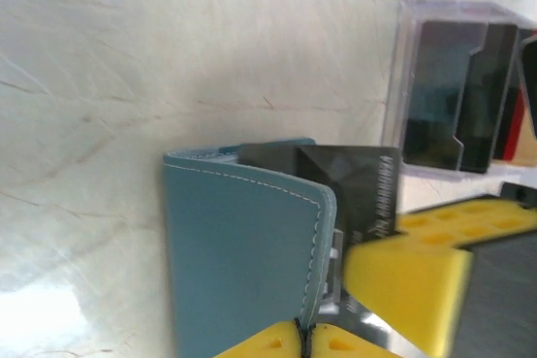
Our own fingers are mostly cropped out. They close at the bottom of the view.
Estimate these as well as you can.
### Gripper needs to go left or right to reach the dark card at (361, 191)? Return JSON.
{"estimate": "right"}

### What distance is the dark card at (361, 191) from the camera at in millimeters? Return JSON.
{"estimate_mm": 125}

### how to center the jaws on the card holder at (242, 255)? left or right, up or down, how much
In millimeters, please. Return JSON. Count right and down as positive.
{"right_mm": -19, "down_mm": -8}

### Based on the wrist camera, what up or down move of the end effector aligns it with the dark card at (361, 191) in millimeters? Return JSON. Positive means down.
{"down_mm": -21}

### Along the direction of approach, how far does the card holder at (242, 255) lie ahead of the tips in millimeters? Return JSON.
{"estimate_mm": 28}

